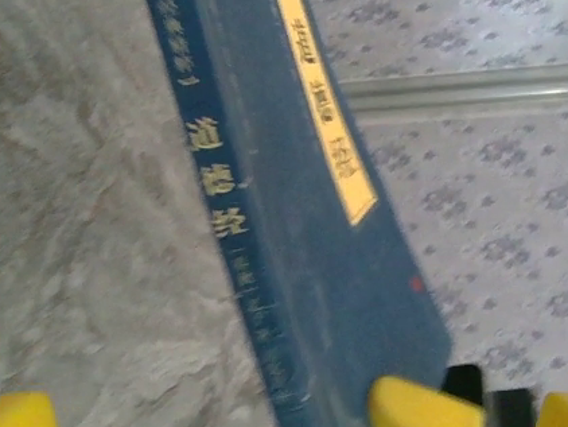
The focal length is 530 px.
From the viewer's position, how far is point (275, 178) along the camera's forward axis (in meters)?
0.136

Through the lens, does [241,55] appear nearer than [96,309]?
Yes

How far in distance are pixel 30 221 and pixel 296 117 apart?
14.0cm

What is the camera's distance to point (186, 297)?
14.24 inches

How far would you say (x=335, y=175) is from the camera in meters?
0.182

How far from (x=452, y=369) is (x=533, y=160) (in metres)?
0.408

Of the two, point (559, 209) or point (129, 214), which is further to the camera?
point (559, 209)

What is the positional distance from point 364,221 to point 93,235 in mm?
150

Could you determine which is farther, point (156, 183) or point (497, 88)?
point (497, 88)

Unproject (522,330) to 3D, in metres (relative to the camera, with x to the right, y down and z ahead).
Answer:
(0.248, 0.122, 0.542)

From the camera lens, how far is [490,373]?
54.1cm

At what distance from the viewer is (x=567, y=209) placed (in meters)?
0.562

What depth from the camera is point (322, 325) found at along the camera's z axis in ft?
0.470

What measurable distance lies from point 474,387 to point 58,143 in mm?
228

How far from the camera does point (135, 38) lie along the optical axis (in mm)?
310

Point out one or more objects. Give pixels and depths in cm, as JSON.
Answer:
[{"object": "book", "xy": [295, 237], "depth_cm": 14.0}]

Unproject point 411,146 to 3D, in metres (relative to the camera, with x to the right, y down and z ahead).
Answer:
(0.154, -0.081, 0.639)

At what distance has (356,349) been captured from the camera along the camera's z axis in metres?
0.160
